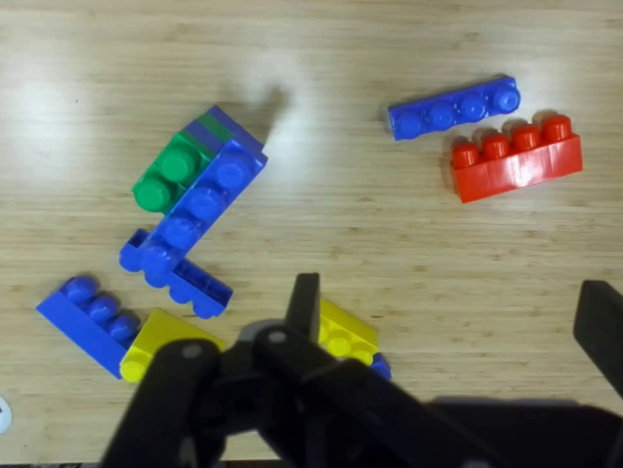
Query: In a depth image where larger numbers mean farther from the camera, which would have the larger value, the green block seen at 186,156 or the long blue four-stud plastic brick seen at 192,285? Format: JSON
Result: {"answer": "the long blue four-stud plastic brick"}
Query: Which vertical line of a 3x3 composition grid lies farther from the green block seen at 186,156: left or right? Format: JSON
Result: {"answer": "right"}
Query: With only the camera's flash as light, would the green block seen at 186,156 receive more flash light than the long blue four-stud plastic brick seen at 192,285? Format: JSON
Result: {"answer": "yes"}
